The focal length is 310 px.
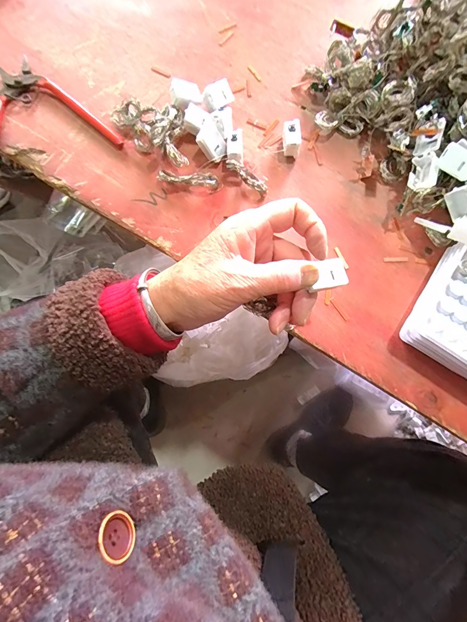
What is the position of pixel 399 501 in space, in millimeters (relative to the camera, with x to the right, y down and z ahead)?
(176, 201, 326)

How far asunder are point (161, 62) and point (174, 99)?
80 millimetres

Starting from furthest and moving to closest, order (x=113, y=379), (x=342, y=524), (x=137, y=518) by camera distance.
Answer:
(x=342, y=524), (x=113, y=379), (x=137, y=518)

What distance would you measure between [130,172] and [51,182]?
0.247ft

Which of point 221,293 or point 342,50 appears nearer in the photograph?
point 221,293

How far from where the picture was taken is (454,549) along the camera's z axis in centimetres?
28.4

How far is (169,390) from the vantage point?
744 mm

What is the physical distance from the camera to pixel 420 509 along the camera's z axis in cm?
31.1

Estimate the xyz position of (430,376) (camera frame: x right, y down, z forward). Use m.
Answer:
(0.161, 0.054, 0.252)

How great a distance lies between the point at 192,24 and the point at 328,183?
0.785 feet

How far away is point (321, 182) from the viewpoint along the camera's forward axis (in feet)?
0.956

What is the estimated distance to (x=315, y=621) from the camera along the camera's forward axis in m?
0.285

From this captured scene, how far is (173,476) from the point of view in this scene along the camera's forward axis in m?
0.204

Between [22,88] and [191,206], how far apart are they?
22.0 centimetres

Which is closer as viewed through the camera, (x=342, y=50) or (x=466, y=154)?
(x=466, y=154)

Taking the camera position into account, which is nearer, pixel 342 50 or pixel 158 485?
pixel 158 485

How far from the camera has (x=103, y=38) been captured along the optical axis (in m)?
0.339

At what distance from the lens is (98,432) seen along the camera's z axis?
309mm

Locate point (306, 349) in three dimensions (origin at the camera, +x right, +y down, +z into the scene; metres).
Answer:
(0.160, 0.084, 0.677)

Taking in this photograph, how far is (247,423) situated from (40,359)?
0.605 m

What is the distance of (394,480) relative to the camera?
34.6 cm

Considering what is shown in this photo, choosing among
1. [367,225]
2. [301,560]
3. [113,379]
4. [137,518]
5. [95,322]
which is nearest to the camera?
[137,518]

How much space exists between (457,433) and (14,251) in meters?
0.853
